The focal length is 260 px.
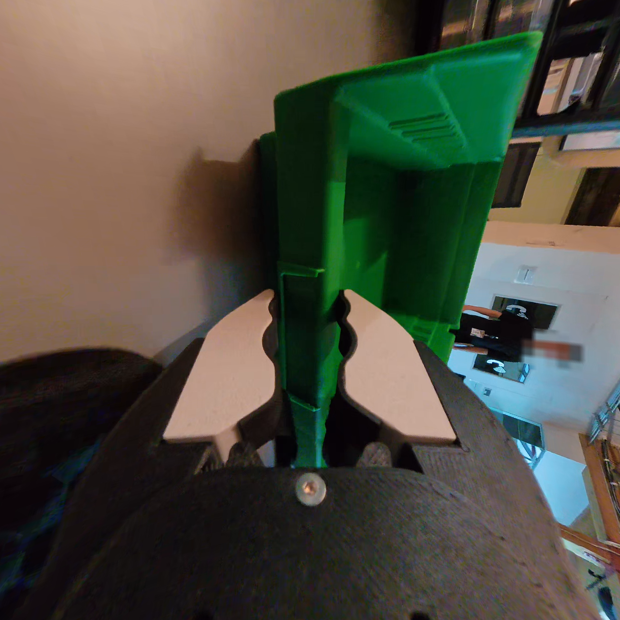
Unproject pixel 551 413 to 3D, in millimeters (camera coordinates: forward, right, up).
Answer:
(4464, 4143, -1776)

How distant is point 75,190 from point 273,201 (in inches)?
3.04

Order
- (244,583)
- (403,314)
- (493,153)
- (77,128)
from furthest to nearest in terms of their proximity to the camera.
(403,314), (493,153), (77,128), (244,583)

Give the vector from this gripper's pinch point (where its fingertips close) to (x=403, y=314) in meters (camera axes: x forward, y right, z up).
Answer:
(0.200, 0.124, -0.014)

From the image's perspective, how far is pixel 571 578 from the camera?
0.043m

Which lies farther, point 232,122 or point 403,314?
point 403,314

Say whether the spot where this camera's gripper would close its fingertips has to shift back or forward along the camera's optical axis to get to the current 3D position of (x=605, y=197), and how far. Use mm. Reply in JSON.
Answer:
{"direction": "forward", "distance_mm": 4783}

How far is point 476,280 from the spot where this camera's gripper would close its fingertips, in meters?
4.998

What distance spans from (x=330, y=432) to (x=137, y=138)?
157mm

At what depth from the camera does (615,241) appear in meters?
3.626

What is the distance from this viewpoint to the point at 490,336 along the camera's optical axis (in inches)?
101.48

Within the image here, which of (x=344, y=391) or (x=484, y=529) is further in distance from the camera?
(x=344, y=391)

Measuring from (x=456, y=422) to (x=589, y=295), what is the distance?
5.220m

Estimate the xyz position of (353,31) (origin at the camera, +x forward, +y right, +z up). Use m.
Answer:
(0.170, 0.029, 0.182)

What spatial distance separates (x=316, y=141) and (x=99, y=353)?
10.4 cm

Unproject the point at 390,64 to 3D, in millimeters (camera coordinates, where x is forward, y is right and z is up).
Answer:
(81, 25, 77)

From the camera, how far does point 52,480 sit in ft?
0.237

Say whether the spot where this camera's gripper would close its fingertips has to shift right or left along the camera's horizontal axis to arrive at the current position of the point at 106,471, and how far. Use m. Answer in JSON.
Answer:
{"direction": "left", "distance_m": 0.043}

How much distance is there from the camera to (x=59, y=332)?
7.9 cm

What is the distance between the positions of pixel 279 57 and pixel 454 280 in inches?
10.80

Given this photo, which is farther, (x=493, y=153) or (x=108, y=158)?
(x=493, y=153)

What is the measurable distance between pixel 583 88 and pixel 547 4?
73 mm

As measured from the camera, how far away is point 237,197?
123 millimetres

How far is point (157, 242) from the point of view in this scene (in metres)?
0.097

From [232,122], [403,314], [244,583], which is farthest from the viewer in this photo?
[403,314]

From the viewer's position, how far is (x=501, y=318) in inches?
100.22

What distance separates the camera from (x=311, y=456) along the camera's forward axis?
15.4cm
